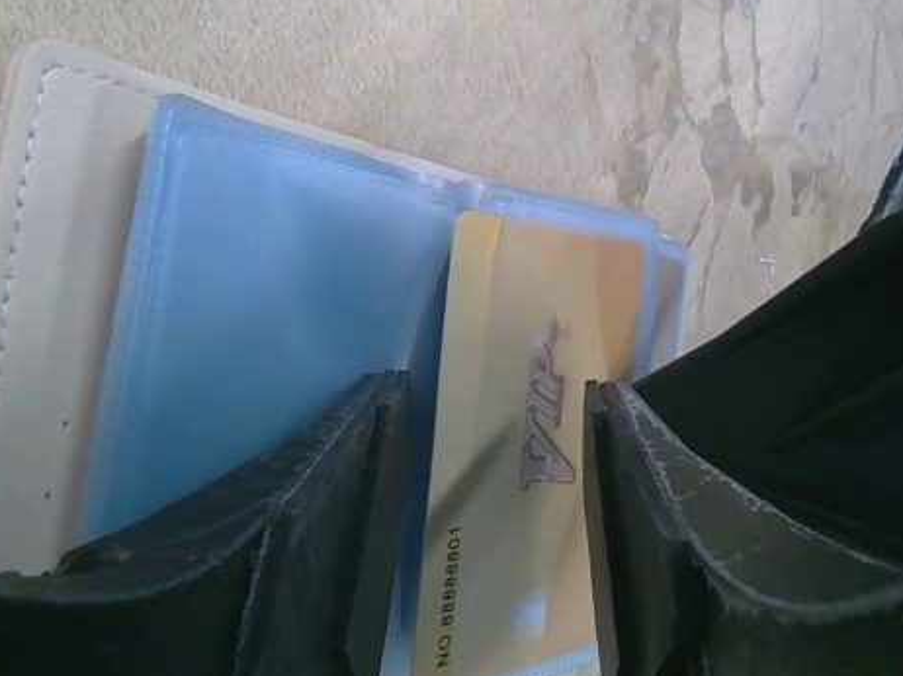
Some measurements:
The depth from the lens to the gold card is 16 centimeters.
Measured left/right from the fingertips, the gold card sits 1 centimeter to the right.
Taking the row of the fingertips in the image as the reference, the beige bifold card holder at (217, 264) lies above it.
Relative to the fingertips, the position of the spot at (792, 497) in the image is lower.
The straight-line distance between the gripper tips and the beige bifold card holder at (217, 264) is 5 centimeters.
